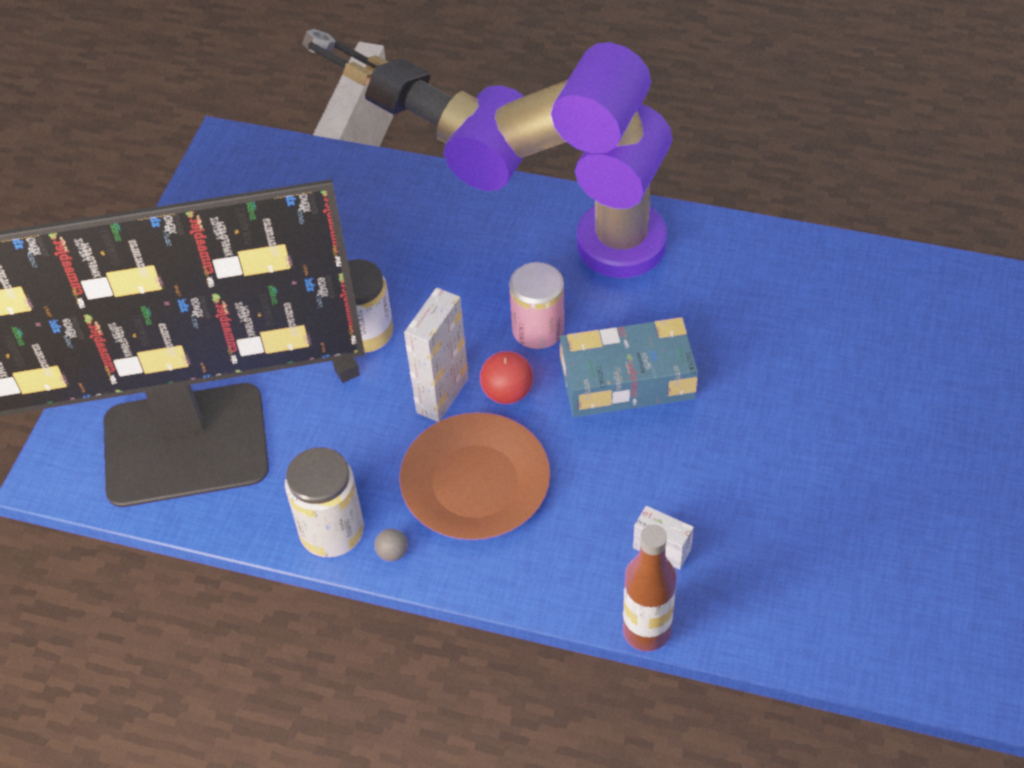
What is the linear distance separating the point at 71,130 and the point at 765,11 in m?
1.76

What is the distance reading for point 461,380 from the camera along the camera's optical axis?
2145mm

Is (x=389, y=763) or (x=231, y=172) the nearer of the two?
(x=231, y=172)

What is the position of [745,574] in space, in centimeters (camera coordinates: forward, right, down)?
(197.0, 29.8, 24.3)

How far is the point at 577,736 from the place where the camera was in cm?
279.5

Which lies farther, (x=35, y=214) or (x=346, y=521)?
(x=35, y=214)

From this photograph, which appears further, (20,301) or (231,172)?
(231,172)

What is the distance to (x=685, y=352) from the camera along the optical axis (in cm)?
209.9

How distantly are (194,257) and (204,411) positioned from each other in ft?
1.24

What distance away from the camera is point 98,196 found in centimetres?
362.9

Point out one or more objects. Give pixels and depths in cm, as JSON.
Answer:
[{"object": "monitor", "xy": [176, 327], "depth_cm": 191.2}, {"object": "bottle", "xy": [649, 593], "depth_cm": 179.6}]

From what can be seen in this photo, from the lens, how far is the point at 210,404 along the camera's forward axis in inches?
84.51

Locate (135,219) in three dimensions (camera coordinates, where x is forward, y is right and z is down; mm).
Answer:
(1751, -427, -187)

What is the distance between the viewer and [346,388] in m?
2.17

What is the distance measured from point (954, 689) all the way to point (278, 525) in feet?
2.89

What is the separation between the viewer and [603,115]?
2.02m

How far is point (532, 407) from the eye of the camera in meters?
2.13

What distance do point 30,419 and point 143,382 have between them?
1.38 metres
